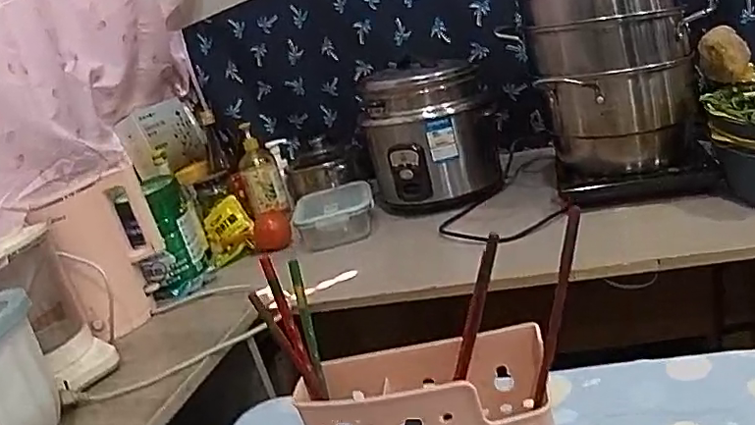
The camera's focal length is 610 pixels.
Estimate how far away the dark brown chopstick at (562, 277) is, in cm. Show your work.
Actual size ≈ 14.8 cm
Endpoints: (539, 405), (575, 206)
Apparent size = √((575 - 539)² + (405 - 206)²) = 202 px
Depth = focal length · actual size / apparent size = 610 · 14.8 / 202 = 44.7 cm
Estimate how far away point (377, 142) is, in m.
1.094
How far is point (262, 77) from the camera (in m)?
1.384
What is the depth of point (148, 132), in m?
1.263
